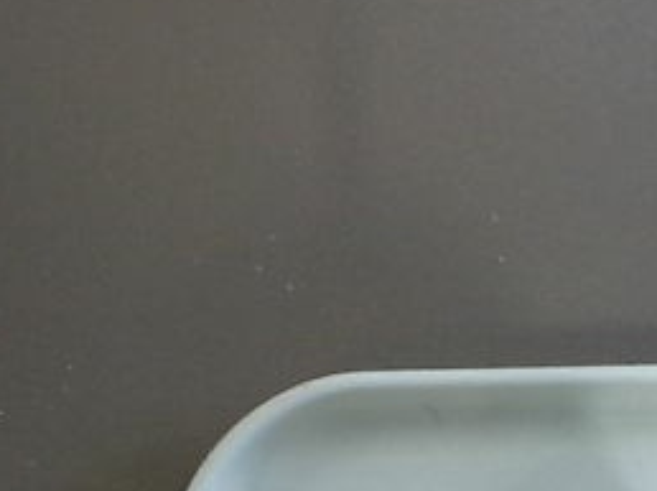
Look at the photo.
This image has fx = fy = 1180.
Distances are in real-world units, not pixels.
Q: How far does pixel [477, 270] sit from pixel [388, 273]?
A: 1.7 cm
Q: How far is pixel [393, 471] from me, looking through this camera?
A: 22.1 cm
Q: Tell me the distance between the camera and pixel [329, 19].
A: 23.1 cm
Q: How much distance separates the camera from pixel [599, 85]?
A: 23.4 cm
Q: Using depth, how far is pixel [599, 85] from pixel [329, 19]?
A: 5.5 cm
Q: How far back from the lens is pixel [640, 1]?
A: 23.7 cm
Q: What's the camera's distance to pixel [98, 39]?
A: 22.6 cm
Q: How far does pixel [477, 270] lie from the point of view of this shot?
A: 22.7 cm
